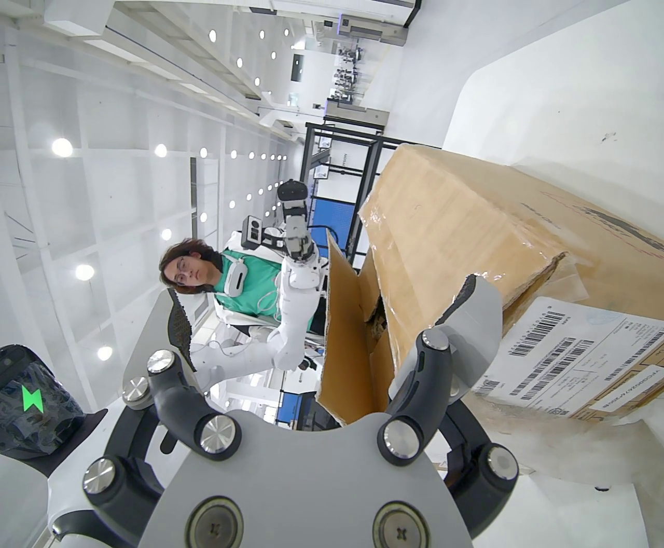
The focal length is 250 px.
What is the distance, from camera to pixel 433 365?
7.3cm

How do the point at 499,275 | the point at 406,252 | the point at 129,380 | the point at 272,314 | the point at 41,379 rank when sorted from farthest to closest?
the point at 272,314 > the point at 41,379 > the point at 406,252 > the point at 499,275 > the point at 129,380

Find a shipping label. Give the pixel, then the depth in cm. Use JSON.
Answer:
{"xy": [582, 359], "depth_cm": 12.6}

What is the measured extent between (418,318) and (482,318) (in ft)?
0.225

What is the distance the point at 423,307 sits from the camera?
151 millimetres

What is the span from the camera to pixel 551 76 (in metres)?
0.272

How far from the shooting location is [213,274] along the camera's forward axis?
1076mm

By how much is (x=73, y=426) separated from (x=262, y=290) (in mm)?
667

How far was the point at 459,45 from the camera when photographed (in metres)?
1.983

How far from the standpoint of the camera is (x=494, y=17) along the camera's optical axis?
1.489 meters

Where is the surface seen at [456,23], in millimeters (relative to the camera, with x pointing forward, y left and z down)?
(2091, -1279, -2298)

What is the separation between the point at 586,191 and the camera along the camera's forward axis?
220 millimetres

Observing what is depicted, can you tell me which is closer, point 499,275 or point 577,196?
point 499,275

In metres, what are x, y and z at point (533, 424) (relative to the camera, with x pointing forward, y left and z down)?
(0.163, -0.151, 0.108)

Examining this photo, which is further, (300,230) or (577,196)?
(300,230)

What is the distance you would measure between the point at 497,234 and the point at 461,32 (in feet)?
9.816

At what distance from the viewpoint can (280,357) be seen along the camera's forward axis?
770 millimetres

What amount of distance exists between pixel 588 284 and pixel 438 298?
6.5 centimetres
